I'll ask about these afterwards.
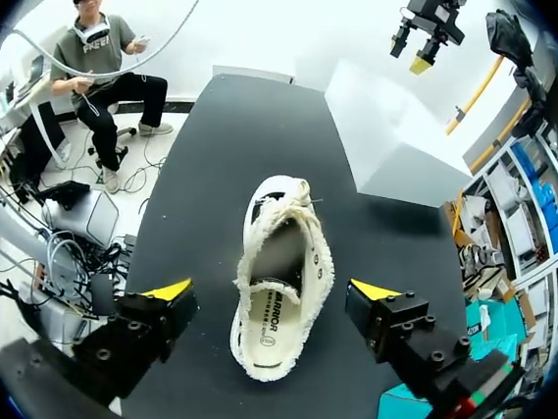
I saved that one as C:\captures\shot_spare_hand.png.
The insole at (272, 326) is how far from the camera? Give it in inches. About 8.1 in
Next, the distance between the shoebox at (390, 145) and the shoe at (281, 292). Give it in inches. About 10.7 in
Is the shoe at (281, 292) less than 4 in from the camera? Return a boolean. False
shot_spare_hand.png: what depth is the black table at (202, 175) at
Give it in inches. About 12.5 in
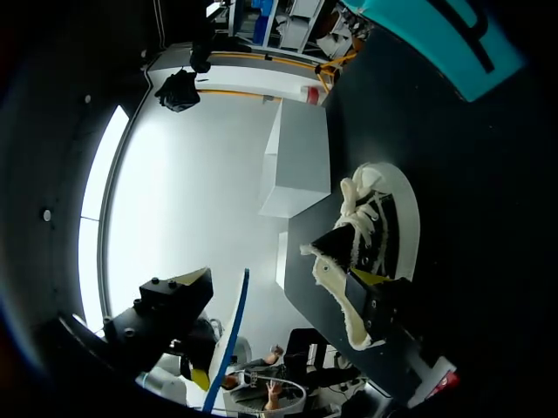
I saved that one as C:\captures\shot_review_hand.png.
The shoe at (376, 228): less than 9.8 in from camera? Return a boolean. True
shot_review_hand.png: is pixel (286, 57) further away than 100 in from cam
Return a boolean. False
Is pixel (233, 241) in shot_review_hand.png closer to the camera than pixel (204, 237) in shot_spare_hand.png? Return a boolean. False
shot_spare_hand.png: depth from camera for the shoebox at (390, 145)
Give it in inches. About 11.2 in
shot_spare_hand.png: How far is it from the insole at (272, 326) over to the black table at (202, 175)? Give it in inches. About 9.8 in
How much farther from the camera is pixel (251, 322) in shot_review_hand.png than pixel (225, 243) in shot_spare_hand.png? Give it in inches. 47.5 in
